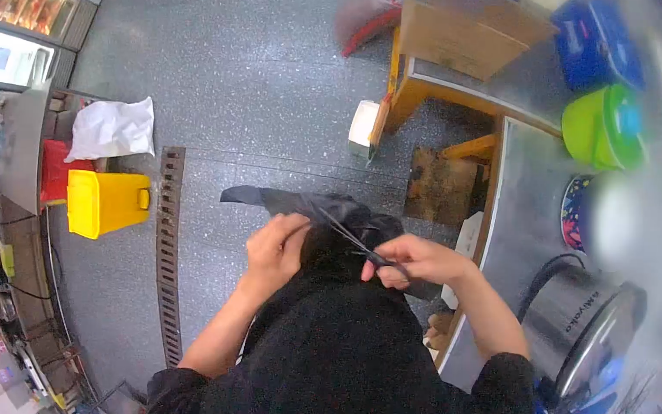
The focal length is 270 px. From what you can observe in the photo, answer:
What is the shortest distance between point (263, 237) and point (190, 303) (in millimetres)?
1685

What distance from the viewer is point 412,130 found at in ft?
4.595

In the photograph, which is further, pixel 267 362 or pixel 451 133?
pixel 451 133

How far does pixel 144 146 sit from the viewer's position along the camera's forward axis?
143.8 centimetres

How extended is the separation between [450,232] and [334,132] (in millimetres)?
863

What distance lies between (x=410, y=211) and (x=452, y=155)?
399 mm

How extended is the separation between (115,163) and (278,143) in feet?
3.789

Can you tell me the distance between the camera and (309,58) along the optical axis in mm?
1374

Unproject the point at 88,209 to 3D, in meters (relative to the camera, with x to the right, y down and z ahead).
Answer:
(-1.307, 0.013, 0.998)

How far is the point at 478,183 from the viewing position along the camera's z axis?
1336 mm

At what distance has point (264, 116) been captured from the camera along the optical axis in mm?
1450

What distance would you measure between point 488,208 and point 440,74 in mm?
405

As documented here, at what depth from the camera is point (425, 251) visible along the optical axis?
34.6 cm

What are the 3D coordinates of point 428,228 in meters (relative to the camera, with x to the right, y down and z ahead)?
(0.554, 0.123, 1.447)

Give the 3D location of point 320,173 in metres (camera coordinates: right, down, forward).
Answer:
(-0.055, -0.186, 1.471)

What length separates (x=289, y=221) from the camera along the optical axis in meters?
0.332

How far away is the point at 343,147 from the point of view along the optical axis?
56.26 inches

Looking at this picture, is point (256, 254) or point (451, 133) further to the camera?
point (451, 133)

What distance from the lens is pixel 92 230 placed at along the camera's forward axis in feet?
3.419

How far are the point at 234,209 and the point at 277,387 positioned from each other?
1338 mm
